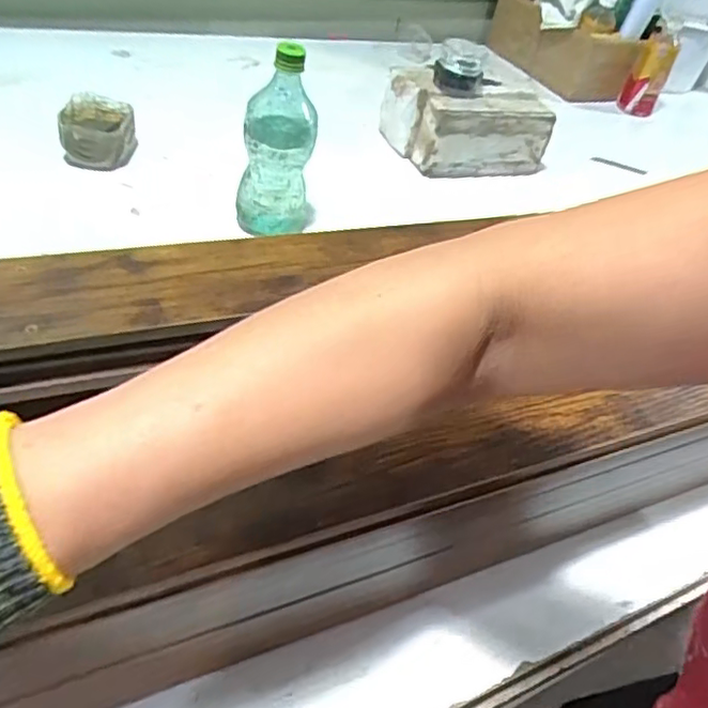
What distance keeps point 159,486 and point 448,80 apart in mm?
845

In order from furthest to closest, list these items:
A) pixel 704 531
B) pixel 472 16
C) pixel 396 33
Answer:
pixel 472 16 → pixel 396 33 → pixel 704 531

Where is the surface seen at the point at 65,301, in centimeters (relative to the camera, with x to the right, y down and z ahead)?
(-20.3, -3.7, 46.0)

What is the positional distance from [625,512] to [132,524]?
46.7 cm

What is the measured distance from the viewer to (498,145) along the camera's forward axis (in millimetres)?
968

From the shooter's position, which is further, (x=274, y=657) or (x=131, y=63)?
(x=131, y=63)

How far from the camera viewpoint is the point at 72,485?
204 millimetres

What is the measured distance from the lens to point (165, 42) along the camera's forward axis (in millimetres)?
1118

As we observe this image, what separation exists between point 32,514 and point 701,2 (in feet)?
5.222

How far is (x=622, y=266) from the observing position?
0.233 metres

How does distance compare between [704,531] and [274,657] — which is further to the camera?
[704,531]

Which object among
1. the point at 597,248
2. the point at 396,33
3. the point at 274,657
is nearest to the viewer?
the point at 597,248

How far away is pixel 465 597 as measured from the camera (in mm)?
478

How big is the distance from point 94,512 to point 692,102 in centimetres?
172.6

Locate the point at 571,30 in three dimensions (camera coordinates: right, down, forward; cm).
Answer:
(44.1, -65.5, 131.9)

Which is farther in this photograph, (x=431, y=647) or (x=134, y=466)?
(x=431, y=647)

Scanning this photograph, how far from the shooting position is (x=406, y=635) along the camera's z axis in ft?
1.462

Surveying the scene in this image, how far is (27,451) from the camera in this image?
0.683 ft

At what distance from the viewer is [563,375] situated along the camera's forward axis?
0.862 feet

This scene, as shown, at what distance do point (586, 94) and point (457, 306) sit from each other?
1313 mm

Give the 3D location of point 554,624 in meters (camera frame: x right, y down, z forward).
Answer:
(0.146, 0.197, 0.474)

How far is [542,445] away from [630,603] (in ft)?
0.641

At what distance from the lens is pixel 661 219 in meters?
0.234
